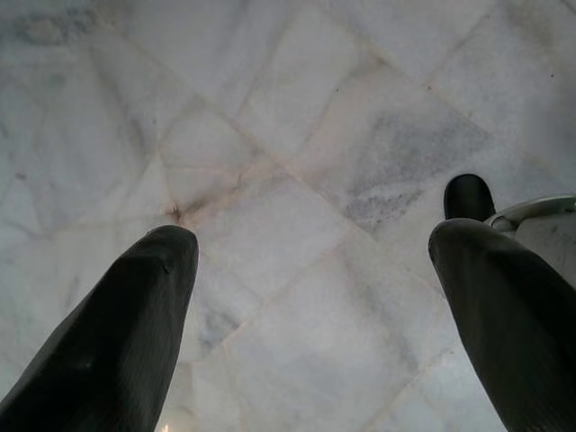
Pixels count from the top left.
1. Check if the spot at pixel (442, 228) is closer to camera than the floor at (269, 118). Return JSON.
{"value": true}
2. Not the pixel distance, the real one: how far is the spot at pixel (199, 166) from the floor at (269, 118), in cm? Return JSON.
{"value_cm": 17.0}
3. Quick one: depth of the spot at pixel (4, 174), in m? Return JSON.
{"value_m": 0.892}
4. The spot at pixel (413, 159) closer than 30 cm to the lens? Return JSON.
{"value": false}
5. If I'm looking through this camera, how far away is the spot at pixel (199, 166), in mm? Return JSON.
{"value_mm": 713}
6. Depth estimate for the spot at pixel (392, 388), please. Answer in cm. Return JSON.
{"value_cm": 62.5}
